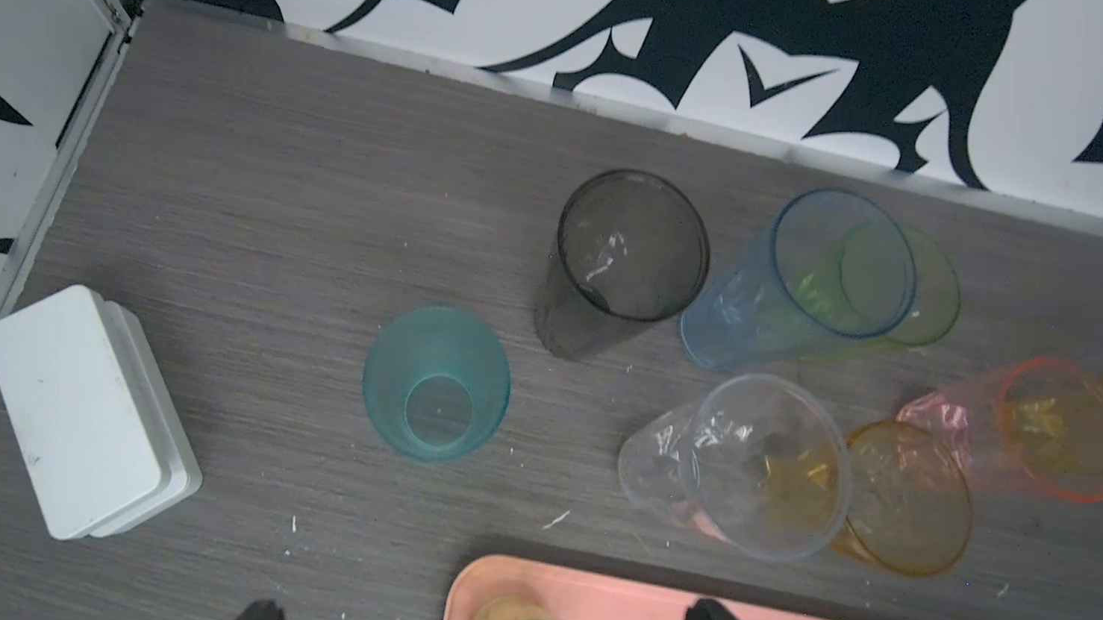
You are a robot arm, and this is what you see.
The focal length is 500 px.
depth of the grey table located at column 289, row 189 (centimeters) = 41
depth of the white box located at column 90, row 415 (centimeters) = 31
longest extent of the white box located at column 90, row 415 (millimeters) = 149
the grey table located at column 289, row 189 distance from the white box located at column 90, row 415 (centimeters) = 21
